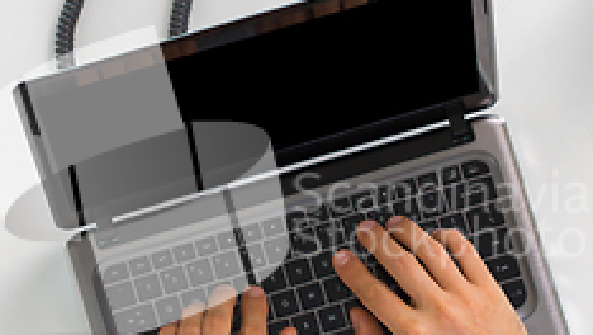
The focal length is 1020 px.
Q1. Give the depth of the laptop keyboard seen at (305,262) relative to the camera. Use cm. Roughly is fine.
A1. Close to 72 centimetres.

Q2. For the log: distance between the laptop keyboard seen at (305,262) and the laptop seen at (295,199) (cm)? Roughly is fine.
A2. Somewhere around 4 centimetres.

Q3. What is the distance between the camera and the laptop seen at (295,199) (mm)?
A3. Its depth is about 715 millimetres.

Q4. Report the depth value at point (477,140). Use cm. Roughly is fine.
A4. The depth is 71 centimetres.

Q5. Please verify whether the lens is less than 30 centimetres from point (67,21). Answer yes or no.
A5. No.

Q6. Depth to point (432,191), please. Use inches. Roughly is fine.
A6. About 28 inches from the camera.

